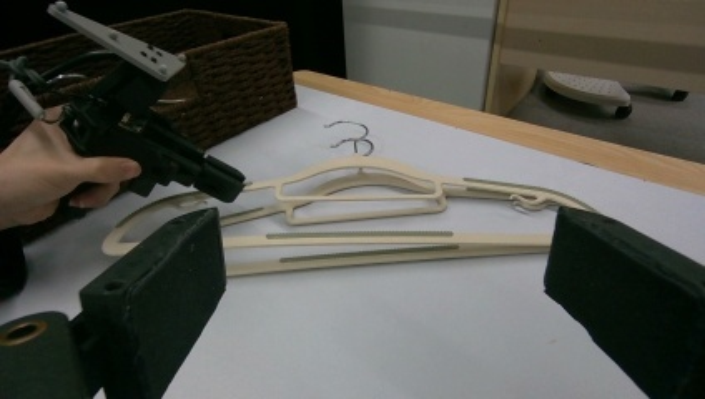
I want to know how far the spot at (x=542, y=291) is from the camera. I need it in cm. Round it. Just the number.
26
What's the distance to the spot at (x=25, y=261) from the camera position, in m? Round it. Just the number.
0.33
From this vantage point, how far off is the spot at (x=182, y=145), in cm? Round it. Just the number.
32
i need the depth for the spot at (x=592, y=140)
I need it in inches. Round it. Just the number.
18
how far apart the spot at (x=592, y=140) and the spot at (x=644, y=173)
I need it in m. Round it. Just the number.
0.08
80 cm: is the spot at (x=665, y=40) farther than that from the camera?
Yes
